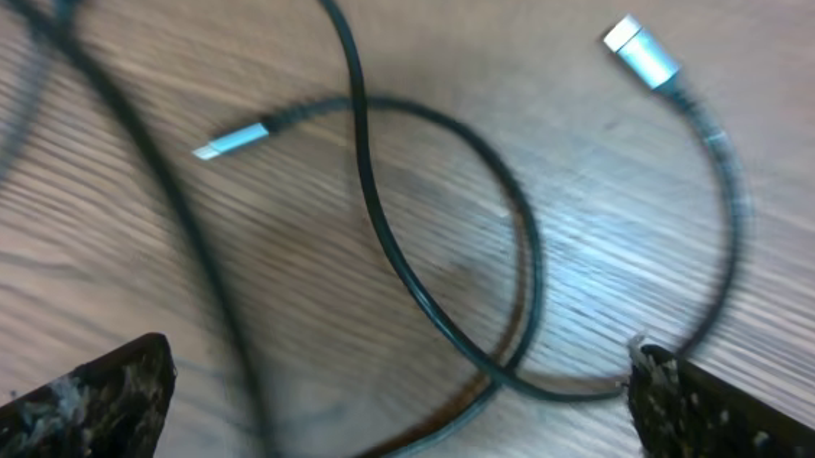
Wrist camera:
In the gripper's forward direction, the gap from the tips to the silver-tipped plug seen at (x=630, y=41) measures 13 centimeters.
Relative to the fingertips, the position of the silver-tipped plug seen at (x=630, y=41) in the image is higher.
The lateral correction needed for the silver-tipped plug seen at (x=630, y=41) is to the right.
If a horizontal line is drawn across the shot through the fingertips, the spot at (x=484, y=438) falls below it.
